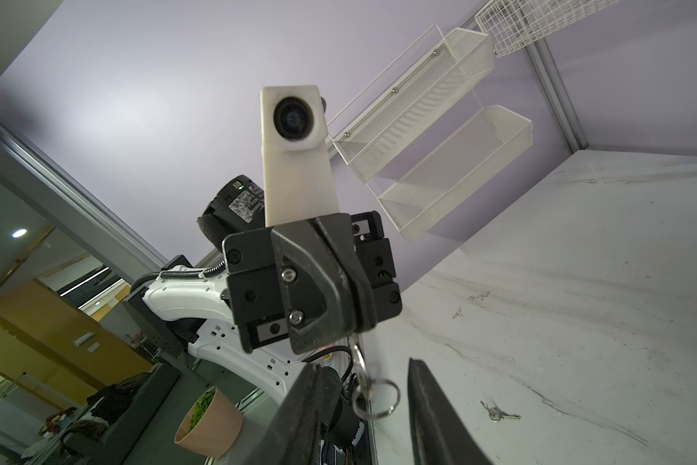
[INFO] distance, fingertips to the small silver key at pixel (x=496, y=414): 38.3cm
